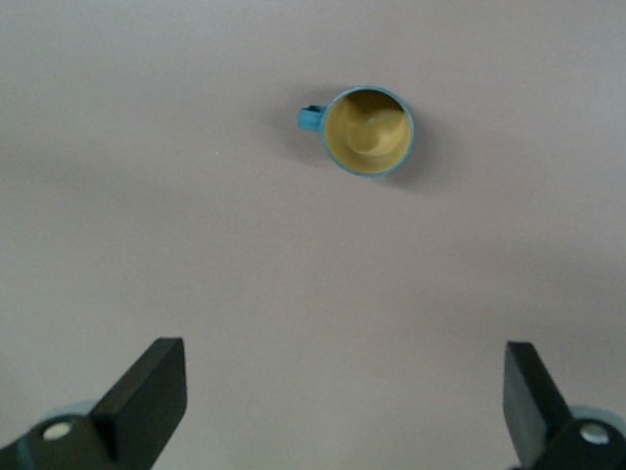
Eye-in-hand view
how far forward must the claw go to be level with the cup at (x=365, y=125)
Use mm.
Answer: approximately 420mm
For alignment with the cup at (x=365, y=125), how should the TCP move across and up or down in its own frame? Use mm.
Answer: left by 8mm; up by 43mm
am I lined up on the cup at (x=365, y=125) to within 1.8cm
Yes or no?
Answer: no
